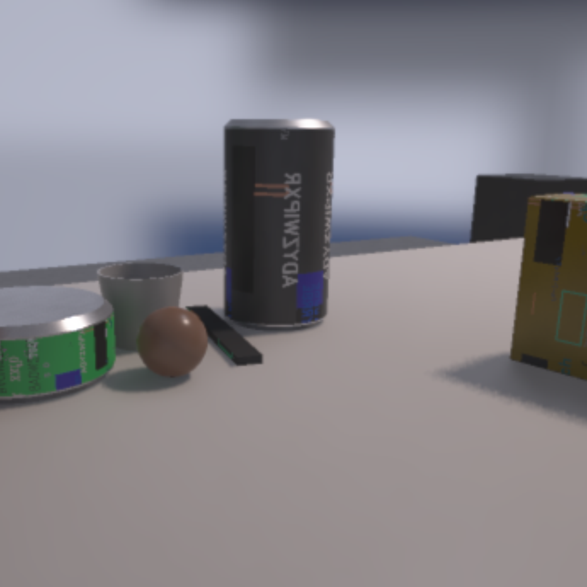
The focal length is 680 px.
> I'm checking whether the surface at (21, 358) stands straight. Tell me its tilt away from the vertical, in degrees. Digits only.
0
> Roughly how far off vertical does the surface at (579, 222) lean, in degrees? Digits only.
0
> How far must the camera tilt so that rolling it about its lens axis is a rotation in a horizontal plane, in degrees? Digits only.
77
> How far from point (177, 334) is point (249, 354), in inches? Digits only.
2
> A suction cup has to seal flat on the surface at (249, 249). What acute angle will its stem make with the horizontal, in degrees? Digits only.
0
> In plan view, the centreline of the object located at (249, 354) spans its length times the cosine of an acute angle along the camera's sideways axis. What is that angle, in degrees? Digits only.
68
